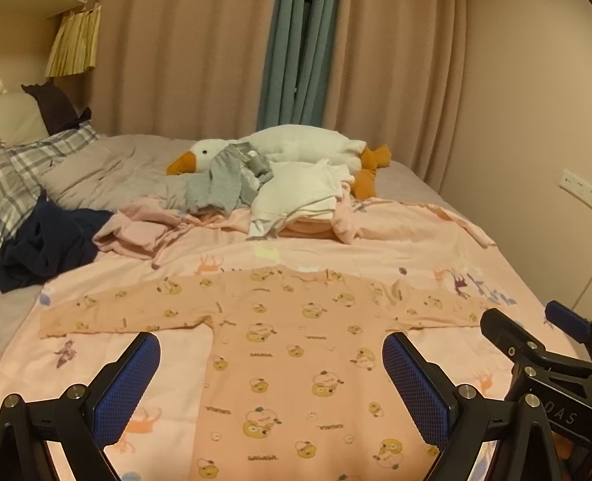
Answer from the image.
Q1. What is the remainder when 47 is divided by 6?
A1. The remainder when 47 is divided by 6 is 5.

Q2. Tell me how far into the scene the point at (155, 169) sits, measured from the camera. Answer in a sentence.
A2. The point at (155, 169) has a depth from the camera of 88.2 centimeters.

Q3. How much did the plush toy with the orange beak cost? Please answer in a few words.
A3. The photo cannot reveal its price.

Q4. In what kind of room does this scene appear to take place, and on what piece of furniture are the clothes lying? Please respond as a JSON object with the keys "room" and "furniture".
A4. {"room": "bedroom", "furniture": "bed"}

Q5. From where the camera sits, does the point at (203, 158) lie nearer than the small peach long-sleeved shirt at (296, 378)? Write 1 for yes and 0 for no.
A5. 0

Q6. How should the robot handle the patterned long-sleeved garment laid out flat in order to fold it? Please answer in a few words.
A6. Grip the fabric edges gently and fold the sleeves inward.

